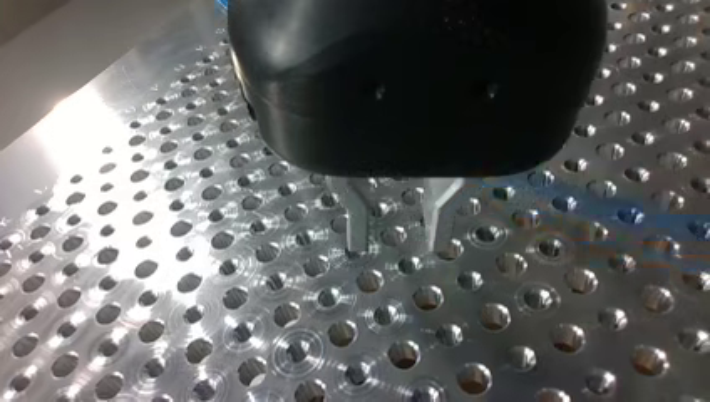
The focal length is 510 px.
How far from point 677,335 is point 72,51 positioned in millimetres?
356

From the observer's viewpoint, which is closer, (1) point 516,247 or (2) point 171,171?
(1) point 516,247

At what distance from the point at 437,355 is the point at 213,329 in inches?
2.82

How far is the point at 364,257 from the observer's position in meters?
0.173

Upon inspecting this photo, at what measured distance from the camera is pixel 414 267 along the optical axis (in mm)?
166

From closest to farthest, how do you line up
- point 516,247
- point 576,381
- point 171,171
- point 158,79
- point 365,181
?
point 576,381 → point 516,247 → point 365,181 → point 171,171 → point 158,79

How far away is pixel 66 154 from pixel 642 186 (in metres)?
0.248

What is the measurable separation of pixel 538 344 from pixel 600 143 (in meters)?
0.089

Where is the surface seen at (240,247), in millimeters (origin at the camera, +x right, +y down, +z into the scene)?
(-44, 11, 186)

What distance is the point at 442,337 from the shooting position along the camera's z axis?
14.9cm

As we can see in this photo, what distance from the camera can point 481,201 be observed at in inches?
7.11

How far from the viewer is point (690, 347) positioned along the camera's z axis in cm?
13.5

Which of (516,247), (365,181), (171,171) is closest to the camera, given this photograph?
(516,247)

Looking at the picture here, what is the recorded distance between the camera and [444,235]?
168mm

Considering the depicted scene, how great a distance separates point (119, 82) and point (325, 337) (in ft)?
0.696

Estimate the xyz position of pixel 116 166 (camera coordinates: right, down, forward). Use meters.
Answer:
(-0.111, -0.023, 0.232)

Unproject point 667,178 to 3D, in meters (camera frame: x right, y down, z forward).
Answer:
(0.104, -0.013, 0.173)

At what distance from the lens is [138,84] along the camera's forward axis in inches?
11.06

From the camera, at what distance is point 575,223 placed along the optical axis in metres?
0.167

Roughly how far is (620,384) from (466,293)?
0.047 metres

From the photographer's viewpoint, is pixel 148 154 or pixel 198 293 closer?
pixel 198 293

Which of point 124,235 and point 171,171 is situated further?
point 171,171

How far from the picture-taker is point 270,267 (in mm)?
177
